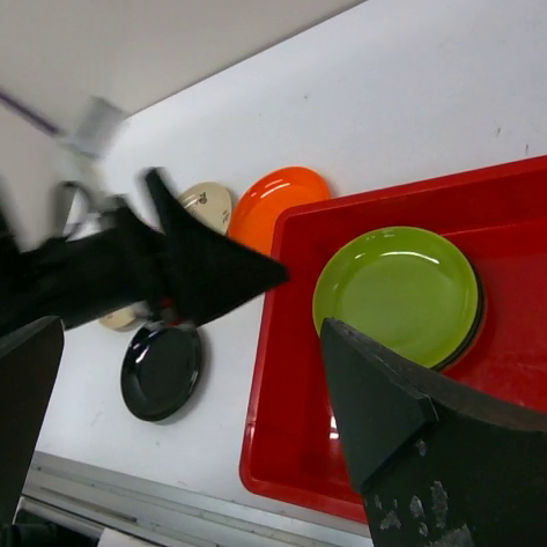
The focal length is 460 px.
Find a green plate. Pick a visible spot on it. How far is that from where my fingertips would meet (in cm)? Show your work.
Where the fingertips would meet: pixel (188, 328), depth ≈ 14.9 cm
Green plate: pixel (398, 283), depth ≈ 44.1 cm
Forward = object depth - fingertip depth = 44.1 - 14.9 = 29.2 cm
Right of the fingertips ≈ 19.3 cm
Down from the fingertips ≈ -0.5 cm
Straight-line distance = sqrt(forward^2 + right^2 + down^2) = sqrt(29.2^2 + 19.3^2 + (-0.5)^2) = 35.0 cm
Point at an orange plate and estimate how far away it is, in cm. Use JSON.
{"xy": [290, 186], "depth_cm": 60.7}
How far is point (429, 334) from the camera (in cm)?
40.2
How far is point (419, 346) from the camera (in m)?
0.40
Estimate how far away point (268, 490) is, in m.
0.39
